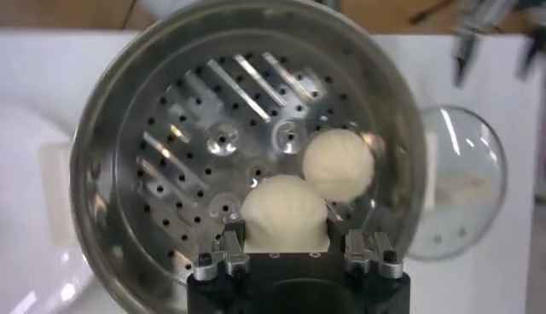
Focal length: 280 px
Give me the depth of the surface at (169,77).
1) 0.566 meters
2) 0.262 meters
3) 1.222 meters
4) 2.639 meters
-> 2
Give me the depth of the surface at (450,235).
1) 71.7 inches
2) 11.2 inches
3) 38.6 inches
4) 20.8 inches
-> 4
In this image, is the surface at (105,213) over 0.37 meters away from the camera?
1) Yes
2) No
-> 2
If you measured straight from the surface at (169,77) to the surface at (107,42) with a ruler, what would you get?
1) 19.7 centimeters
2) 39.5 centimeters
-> 1
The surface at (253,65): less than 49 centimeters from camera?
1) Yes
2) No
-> 1
